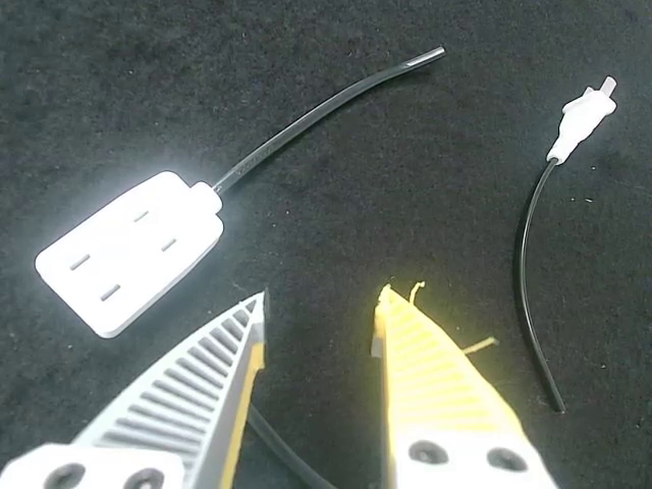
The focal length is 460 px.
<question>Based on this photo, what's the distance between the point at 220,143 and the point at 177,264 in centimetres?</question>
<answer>5.2 cm.</answer>
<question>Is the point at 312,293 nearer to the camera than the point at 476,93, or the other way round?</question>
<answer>The point at 312,293.</answer>
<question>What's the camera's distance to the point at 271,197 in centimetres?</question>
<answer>17.0 cm.</answer>
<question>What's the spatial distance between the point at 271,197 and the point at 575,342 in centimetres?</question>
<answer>15.4 cm.</answer>
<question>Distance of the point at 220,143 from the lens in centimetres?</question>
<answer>16.4 cm.</answer>
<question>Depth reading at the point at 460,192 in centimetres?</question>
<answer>20.7 cm.</answer>
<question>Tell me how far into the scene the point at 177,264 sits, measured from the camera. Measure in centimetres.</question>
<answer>13.4 cm.</answer>
